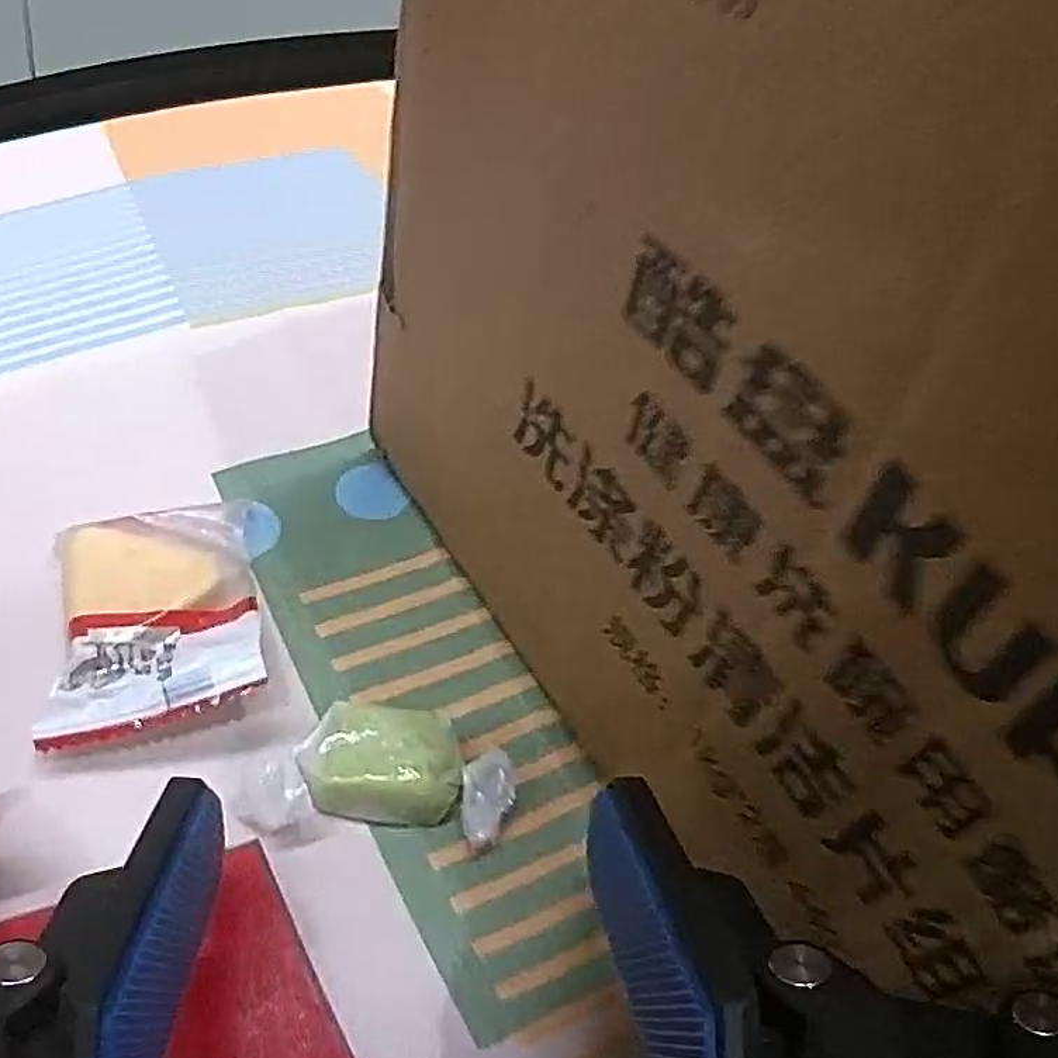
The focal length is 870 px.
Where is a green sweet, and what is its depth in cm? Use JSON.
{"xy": [380, 764], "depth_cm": 14.1}
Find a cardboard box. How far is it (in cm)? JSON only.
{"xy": [951, 352], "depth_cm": 5.9}
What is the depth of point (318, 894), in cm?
13.5
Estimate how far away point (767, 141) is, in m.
0.068
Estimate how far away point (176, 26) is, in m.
0.983
